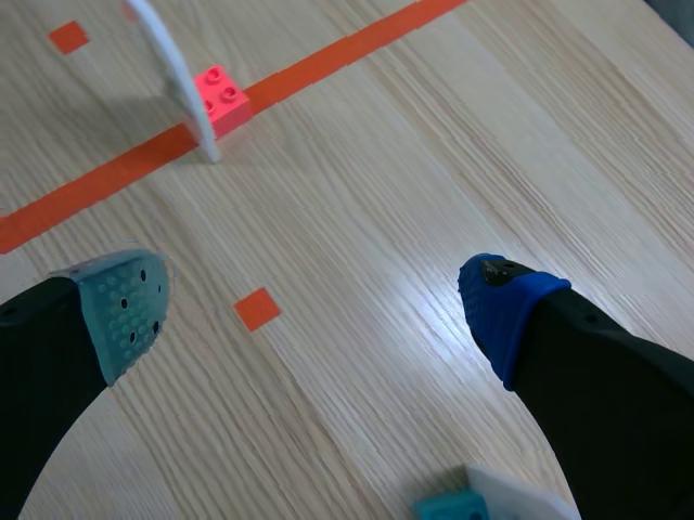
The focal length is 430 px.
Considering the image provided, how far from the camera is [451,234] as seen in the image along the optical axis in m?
0.272

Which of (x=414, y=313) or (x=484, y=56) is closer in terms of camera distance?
(x=414, y=313)

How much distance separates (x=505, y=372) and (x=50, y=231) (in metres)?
0.255

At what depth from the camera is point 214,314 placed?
0.239m

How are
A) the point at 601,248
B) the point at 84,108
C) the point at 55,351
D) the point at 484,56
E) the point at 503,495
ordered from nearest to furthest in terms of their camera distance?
the point at 55,351
the point at 503,495
the point at 84,108
the point at 601,248
the point at 484,56

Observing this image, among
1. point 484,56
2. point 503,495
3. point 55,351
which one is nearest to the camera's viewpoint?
point 55,351

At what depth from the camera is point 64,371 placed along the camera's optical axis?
8.8cm

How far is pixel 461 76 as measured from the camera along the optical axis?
0.309m

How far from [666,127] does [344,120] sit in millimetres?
248

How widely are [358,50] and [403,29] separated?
0.041 metres

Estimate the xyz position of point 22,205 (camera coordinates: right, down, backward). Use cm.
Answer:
(-19.1, -3.0, -24.1)

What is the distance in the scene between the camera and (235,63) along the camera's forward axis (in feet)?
0.941

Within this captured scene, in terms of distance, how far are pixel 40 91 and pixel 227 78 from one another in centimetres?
11.8

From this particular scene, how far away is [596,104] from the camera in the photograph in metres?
0.318

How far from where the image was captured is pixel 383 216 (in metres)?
0.269

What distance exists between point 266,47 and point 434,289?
0.202 meters

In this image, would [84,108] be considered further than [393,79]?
No

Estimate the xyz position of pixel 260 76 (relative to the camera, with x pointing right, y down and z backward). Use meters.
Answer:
(-0.063, -0.123, -0.286)

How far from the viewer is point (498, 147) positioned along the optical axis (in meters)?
0.295

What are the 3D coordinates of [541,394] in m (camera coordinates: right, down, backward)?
(0.041, 0.030, -0.092)

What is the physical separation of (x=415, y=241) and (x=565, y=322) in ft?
0.614

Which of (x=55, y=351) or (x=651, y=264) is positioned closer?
(x=55, y=351)

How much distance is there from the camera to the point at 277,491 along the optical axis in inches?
8.58
